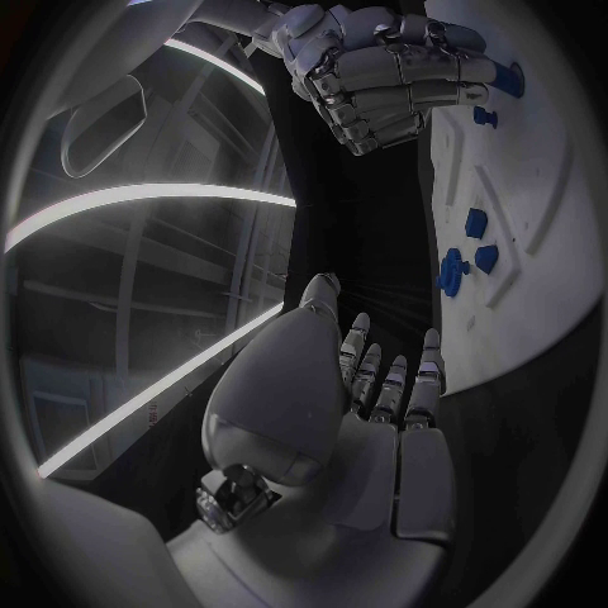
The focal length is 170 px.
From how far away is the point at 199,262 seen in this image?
1920mm

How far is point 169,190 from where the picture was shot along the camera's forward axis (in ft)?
3.284

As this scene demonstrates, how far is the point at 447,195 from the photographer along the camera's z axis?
18.8cm

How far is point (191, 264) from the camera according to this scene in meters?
1.832
